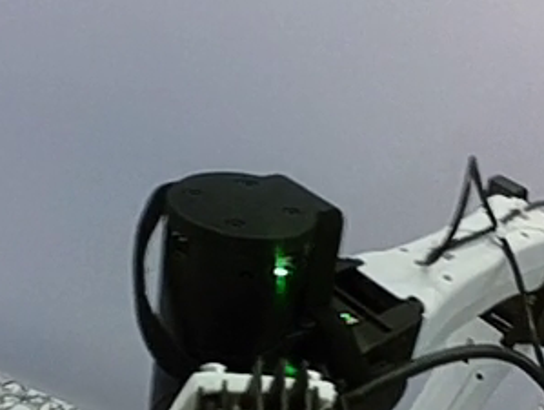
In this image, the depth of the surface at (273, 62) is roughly sixty-seven centimetres.
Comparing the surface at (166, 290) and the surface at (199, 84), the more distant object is the surface at (199, 84).
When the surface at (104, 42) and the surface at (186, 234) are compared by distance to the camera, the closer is the surface at (186, 234).
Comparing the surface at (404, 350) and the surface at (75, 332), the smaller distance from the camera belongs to the surface at (404, 350).
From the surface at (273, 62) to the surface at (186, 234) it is forty-nine centimetres.
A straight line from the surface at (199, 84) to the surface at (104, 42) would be twelve centimetres long.
